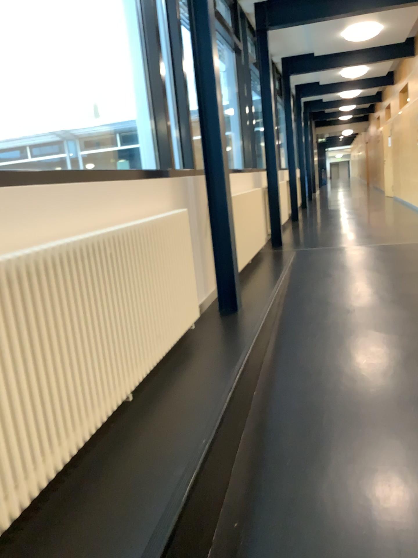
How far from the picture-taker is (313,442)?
231 cm

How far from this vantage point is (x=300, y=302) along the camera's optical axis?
163 inches

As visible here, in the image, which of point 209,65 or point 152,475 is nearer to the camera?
point 152,475

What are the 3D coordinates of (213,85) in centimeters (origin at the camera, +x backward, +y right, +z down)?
(-333, 4, -134)

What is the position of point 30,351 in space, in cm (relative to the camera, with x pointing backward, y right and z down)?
(-146, -55, 24)

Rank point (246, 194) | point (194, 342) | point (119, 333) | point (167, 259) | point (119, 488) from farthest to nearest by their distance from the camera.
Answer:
point (246, 194)
point (194, 342)
point (167, 259)
point (119, 333)
point (119, 488)

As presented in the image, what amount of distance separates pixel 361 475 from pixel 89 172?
181 cm

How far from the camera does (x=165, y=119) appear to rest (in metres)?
3.43

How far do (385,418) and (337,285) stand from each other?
7.23 feet

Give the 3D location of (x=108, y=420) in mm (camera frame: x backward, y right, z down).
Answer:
(-2092, -445, 662)

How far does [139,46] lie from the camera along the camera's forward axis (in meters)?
3.07

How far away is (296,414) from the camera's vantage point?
257cm

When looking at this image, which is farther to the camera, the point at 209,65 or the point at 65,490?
the point at 209,65

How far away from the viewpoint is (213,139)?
3.41m

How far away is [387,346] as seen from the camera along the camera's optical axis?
10.5 feet

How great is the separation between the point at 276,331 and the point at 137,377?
162cm

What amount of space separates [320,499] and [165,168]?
94.1 inches

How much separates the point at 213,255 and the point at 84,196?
5.49 feet

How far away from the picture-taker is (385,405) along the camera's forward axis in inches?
99.9

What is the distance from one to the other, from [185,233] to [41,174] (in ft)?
4.37

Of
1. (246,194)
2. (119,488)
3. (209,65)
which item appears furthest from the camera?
(246,194)

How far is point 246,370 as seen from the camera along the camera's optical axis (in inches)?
105

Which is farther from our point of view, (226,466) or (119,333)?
(119,333)
